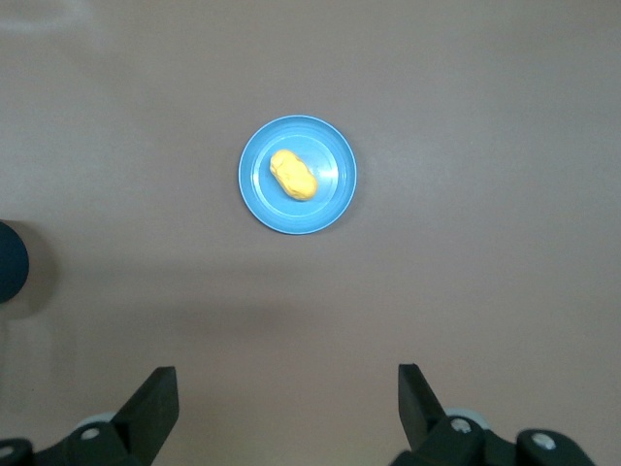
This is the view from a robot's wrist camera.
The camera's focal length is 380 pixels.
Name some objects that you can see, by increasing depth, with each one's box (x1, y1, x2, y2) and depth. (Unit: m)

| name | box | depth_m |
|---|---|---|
| yellow food item | [270, 150, 318, 201] | 0.595 |
| dark blue round object | [0, 222, 29, 303] | 0.631 |
| blue plate | [239, 116, 357, 234] | 0.637 |

